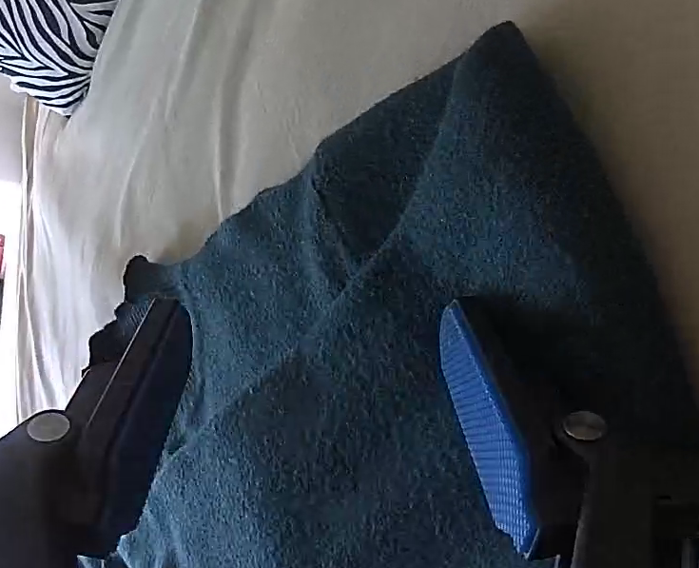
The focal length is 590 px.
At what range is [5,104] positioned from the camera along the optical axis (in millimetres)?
2086

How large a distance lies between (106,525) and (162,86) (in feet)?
1.095

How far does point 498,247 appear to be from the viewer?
118mm

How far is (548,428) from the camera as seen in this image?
0.083 meters

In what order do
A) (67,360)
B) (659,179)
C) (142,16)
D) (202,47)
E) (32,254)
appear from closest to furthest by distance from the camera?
(659,179), (202,47), (142,16), (67,360), (32,254)

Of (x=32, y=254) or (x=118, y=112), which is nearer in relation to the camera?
(x=118, y=112)

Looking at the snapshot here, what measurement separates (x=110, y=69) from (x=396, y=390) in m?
0.503

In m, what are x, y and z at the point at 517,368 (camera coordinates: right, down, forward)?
(0.028, 0.015, 0.097)

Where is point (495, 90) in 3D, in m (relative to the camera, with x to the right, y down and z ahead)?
(0.032, -0.040, 0.120)

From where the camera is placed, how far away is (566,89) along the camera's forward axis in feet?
0.371

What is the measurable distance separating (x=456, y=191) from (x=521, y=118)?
2.2 centimetres

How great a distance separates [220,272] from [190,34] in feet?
0.550

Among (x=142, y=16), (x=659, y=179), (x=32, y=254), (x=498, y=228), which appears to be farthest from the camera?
(x=32, y=254)

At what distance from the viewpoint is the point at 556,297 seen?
106mm

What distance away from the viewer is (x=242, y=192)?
24.1cm

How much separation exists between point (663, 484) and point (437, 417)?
0.224 ft

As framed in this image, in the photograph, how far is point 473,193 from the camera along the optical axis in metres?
0.123

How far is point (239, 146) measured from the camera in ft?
0.808

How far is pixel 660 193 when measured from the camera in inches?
3.77

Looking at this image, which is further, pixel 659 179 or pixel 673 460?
pixel 659 179

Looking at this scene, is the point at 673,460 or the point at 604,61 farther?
the point at 604,61

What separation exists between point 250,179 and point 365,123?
89mm

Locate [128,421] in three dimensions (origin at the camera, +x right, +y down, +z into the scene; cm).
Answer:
(-3.2, 2.2, 8.4)
